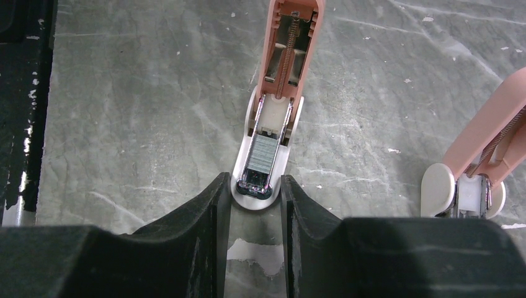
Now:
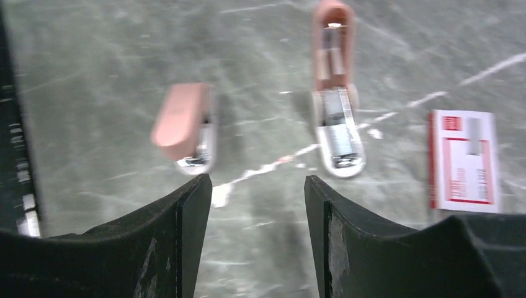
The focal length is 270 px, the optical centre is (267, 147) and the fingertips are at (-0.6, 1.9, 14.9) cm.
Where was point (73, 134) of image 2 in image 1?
[105, 111]
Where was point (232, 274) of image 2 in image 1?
out of view
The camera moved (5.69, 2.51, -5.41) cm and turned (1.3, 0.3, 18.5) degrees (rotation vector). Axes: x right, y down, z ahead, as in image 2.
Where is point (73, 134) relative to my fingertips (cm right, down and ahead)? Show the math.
Same point in image 1: (105, 111)
Lens distortion: small
Corrected for the turn = (105, 111) rotated by (-1.3, -0.3, -18.5) degrees = (101, 171)
Parallax in y = 171 - 134 = 37 px
Pixels from centre = 171 - 147 = 24 px
Depth = (focal length * move down - pixels from centre * move ahead) / parallax = (270 * 2.51 - 24 * (-5.41)) / 37 = (677.7 - (-129.84)) / 37 = 807.54 / 37 = 21.8 cm
Right of the camera ~ -15.9 cm
Down from the camera ~ -1.1 cm
From the fingertips = (right, down, depth) - fingertips = (-15.9, -1.1, 21.8) - (-0.6, 1.9, 14.9) = (-15.3, -3.0, 6.9) cm
Between the fingers? no
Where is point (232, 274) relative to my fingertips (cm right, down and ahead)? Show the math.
Same point in image 1: out of view, so can't triangulate
Depth by eye ~ 18.3 cm
Right of the camera = (x - centre x) * depth / focal length = (232 - 267) * 18.3 / 270 = -2.4 cm
Down from the camera = (y - centre y) * depth / focal length = (274 - 147) * 18.3 / 270 = 8.6 cm
From the fingertips = (right, down, depth) - fingertips = (-2.4, 8.6, 18.3) - (-0.6, 1.9, 14.9) = (-1.8, 6.7, 3.4) cm
Between the fingers? no
